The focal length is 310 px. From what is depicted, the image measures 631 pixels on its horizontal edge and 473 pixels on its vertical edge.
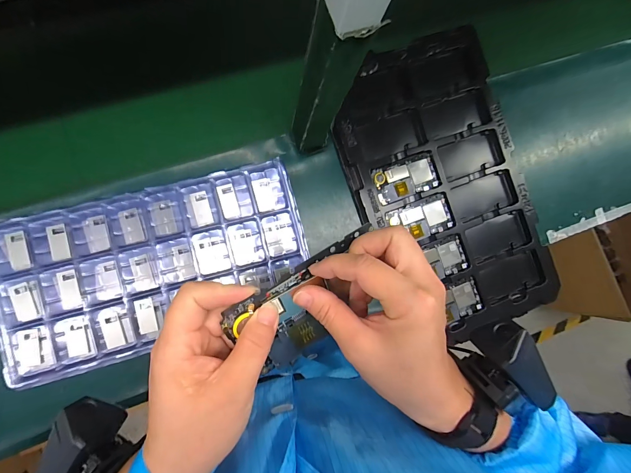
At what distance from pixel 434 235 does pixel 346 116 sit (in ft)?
0.908

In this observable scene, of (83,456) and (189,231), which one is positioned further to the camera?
(189,231)

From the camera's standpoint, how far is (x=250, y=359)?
0.603ft

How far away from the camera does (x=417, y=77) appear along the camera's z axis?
23.15 inches

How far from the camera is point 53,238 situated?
0.396 m

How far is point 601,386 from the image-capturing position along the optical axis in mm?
1608

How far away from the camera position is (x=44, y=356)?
0.386 metres

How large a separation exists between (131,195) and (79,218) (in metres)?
0.073

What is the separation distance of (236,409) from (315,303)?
0.247 ft

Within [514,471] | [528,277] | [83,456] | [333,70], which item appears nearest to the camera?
[83,456]

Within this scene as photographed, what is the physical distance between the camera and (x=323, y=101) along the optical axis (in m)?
0.369

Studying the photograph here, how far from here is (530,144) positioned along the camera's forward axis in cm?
66.0

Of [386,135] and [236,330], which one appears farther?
[386,135]

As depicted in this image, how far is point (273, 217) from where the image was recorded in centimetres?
43.6

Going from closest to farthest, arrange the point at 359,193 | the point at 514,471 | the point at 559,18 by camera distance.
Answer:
the point at 514,471 < the point at 359,193 < the point at 559,18

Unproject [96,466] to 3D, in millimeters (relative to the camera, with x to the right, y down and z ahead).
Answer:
(-130, 137, 182)

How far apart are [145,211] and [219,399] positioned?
32.6 cm

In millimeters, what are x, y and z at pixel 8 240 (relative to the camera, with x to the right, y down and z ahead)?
(-389, 4, 389)

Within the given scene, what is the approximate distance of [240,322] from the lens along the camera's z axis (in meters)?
0.200

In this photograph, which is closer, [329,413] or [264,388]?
[329,413]

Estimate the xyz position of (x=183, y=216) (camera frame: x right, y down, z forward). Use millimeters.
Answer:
(-179, -27, 417)

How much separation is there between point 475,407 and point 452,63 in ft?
2.039

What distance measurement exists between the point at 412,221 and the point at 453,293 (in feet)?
0.529
